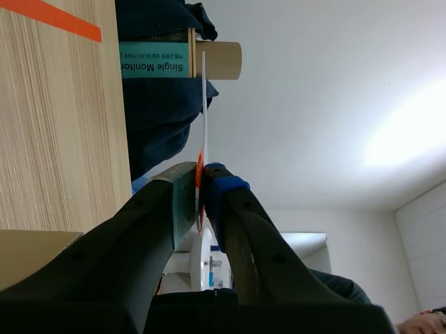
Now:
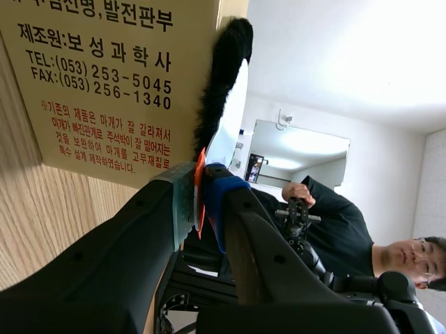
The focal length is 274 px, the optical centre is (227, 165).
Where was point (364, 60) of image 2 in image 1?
[312, 163]
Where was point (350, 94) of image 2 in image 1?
[312, 191]
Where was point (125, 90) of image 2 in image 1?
out of view
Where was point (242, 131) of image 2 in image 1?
[218, 244]
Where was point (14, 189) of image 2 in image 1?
out of view
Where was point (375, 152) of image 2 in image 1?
[354, 238]
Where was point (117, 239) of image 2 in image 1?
on the gripper
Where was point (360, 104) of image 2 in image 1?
[324, 197]
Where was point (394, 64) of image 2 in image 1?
[339, 162]
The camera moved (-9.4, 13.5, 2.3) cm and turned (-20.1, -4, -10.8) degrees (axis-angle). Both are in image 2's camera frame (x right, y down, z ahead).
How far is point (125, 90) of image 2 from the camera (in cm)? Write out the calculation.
In image 1: out of view, so can't triangulate
Estimated depth ≈ 13.0 cm
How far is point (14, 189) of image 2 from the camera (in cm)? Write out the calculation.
In image 1: out of view, so can't triangulate
Estimated depth ≈ 15.7 cm
